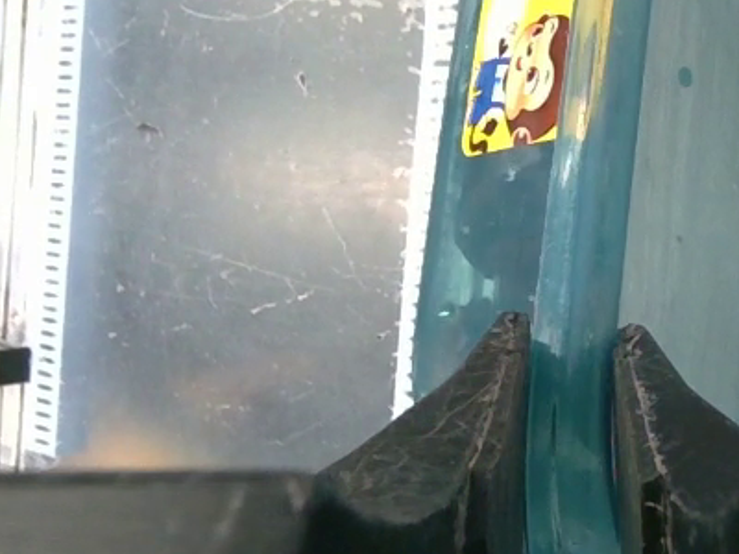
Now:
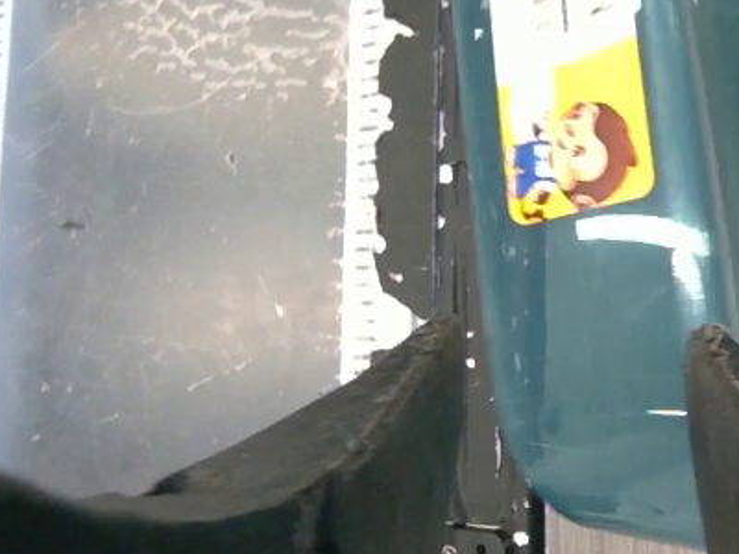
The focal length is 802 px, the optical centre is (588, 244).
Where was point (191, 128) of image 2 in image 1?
[263, 41]
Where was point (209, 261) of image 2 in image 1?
[277, 184]
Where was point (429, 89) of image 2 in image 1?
hidden
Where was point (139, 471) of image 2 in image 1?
[203, 385]
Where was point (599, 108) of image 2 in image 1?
moved
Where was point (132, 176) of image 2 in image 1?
[204, 85]
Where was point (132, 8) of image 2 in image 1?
out of view
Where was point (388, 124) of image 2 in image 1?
hidden
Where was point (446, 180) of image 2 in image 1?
hidden
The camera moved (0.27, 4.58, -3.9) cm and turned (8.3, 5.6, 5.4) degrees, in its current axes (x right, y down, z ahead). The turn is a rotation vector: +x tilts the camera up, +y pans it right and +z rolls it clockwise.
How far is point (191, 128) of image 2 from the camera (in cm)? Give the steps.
In image 1: (263, 41)
Lens distortion: small
Without the rotation = (263, 41) rotated by (-8.3, -5.6, -5.4) degrees = (164, 190)
Parallax in y = 190 - 128 = 62 px
Pixels from centre = 190 - 244 = -54 px
Depth = (focal length × move down - pixels from centre × move ahead) / parallax = (802 × 4.58 - (-54) × (-3.9)) / 62 = (3673.16 - 210.6) / 62 = 3462.56 / 62 = 55.8 cm
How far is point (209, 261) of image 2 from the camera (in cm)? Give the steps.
In image 1: (277, 184)
Lens distortion: small
Without the rotation = (277, 184) rotated by (-8.3, -5.6, -5.4) degrees = (183, 335)
Parallax in y = 335 - 261 = 74 px
Pixels from centre = 335 - 244 = 91 px
Depth = (focal length × move down - pixels from centre × move ahead) / parallax = (802 × 4.58 - 91 × (-3.9)) / 74 = (3673.16 - (-354.9)) / 74 = 4028.06 / 74 = 54.4 cm
